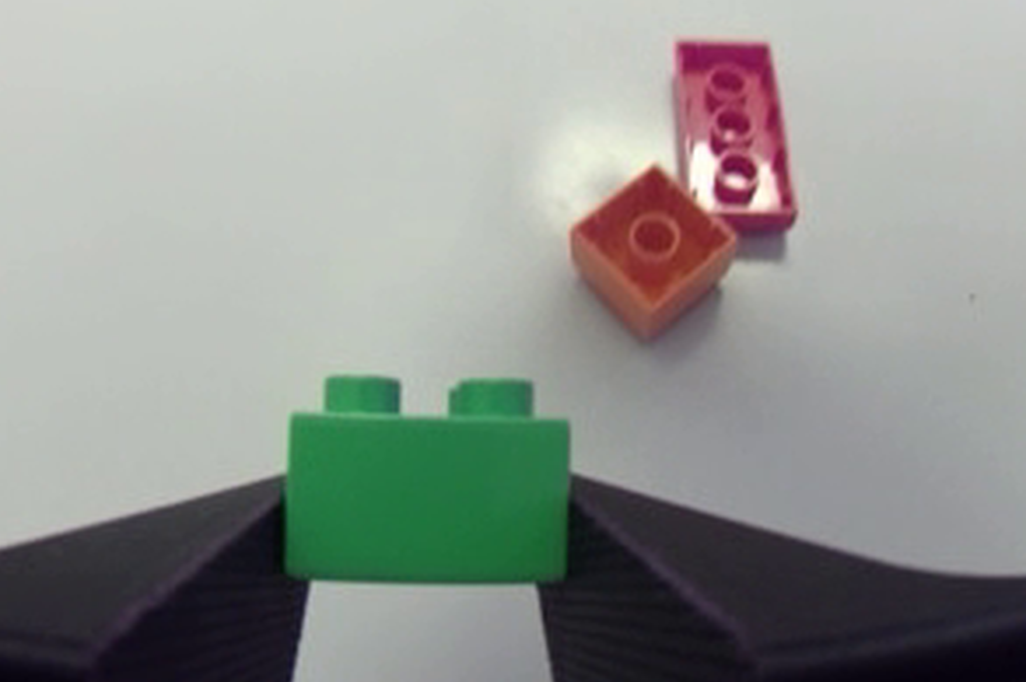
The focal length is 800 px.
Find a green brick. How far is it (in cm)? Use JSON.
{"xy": [428, 484], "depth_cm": 9.8}
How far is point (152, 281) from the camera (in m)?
0.246
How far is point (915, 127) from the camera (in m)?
0.216
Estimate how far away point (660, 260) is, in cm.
19.3
